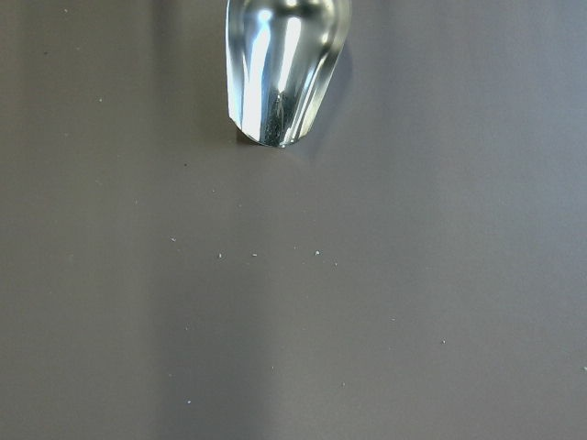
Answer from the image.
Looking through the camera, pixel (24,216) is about 36.6 cm away.
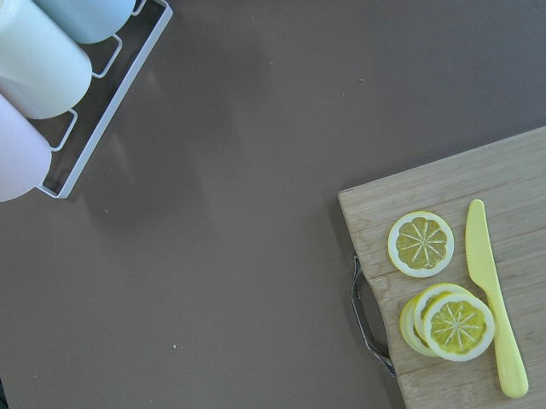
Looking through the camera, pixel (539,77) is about 36.9 cm away.
